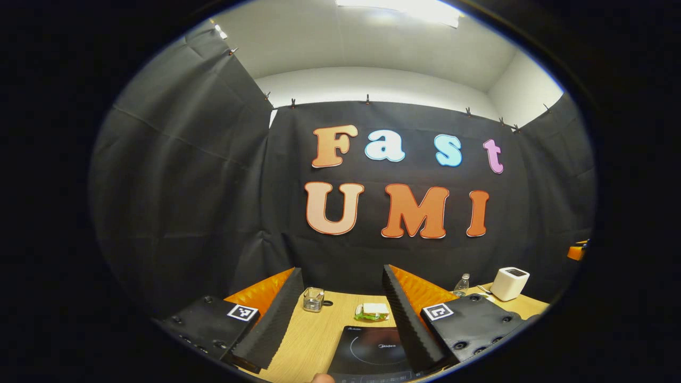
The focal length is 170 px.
**Question:** Depth estimate for pixel [288, 239], please. Use a full sentence.
**Answer:** From where the picture was taken, pixel [288, 239] is about 0.909 meters away.

**Question:** If I drew a straight line from pixel [428, 267] to pixel [448, 174], how long would it be? Use a full sentence.
**Answer:** A straight line from pixel [428, 267] to pixel [448, 174] would be 0.586 meters long.

**Question:** how far is it pixel [383, 91] to pixel [288, 239]
Use a full sentence.
**Answer:** The real-world distance between pixel [383, 91] and pixel [288, 239] is approximately 1.471 meters.

